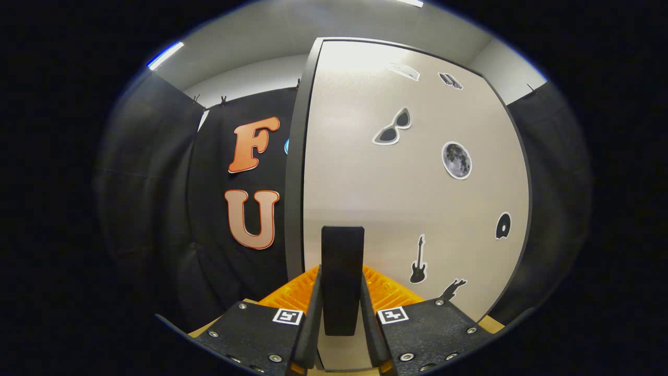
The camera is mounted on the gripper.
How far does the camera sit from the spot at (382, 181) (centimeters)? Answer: That's 14.3 centimeters.
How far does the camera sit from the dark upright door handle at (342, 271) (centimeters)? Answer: That's 10.6 centimeters.
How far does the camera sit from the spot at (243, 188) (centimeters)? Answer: That's 66.0 centimeters.
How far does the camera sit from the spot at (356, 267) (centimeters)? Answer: That's 10.7 centimeters.
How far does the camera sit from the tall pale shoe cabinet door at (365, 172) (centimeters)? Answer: That's 14.4 centimeters.
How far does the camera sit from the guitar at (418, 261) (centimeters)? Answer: That's 13.9 centimeters.
